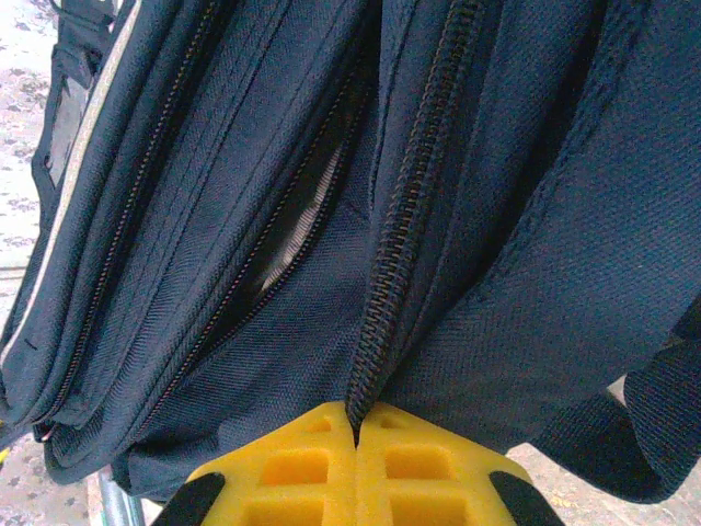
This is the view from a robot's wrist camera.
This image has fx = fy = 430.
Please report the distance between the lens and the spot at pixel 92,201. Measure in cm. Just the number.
12.9
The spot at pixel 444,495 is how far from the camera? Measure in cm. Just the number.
5.8
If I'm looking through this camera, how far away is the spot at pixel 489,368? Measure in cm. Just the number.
8.4
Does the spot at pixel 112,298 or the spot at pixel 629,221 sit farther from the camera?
spot at pixel 112,298
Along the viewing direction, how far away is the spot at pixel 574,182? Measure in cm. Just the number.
7.2
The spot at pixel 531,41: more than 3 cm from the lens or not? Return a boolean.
True
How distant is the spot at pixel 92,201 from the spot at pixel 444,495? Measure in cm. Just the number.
12.7
